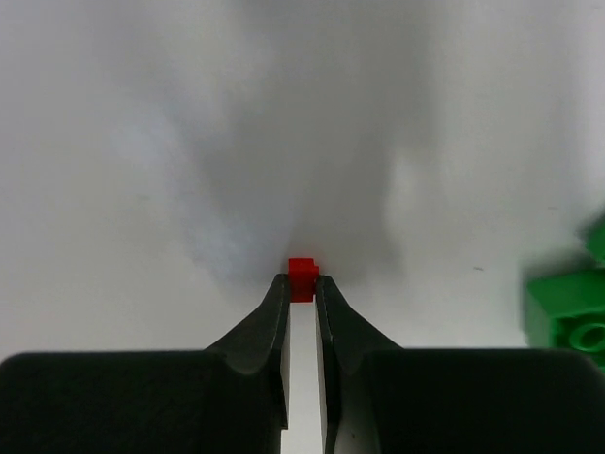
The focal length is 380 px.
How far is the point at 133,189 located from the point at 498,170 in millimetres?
127

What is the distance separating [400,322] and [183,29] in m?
0.133

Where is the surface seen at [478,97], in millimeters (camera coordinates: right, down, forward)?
(54, -40, 116)

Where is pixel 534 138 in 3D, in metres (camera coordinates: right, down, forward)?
(0.075, -0.029, 0.121)

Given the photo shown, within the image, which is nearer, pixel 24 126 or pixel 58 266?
pixel 24 126

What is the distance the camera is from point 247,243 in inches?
5.72

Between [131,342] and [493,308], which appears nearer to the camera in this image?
[493,308]

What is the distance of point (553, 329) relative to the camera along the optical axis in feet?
0.433

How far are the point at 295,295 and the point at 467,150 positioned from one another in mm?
80

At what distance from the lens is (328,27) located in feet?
0.361

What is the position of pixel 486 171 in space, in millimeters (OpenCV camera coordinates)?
(62, -19, 127)

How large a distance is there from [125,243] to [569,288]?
0.551 ft

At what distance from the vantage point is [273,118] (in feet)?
0.404

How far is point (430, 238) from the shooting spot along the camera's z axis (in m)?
0.140

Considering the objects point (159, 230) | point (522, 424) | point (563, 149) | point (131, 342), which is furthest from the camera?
point (131, 342)

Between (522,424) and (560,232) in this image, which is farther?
(560,232)

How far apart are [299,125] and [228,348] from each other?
0.243ft

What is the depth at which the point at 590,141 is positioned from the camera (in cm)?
12.0

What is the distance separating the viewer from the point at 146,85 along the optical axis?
0.396ft

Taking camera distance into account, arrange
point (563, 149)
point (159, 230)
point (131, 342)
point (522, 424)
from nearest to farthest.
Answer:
point (522, 424) → point (563, 149) → point (159, 230) → point (131, 342)

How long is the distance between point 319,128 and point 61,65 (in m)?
0.083

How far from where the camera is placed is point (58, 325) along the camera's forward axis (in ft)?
0.561

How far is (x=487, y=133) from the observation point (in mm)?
121
